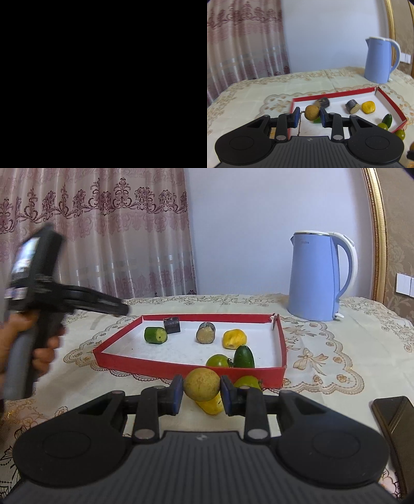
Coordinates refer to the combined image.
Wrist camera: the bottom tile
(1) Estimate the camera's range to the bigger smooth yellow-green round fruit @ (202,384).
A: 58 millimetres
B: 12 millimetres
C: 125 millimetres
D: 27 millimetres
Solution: C
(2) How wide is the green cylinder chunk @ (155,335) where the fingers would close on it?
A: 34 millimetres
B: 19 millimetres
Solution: A
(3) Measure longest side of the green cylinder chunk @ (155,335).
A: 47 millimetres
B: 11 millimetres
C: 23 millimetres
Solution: A
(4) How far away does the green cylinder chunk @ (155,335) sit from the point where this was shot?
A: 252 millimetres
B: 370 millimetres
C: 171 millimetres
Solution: B
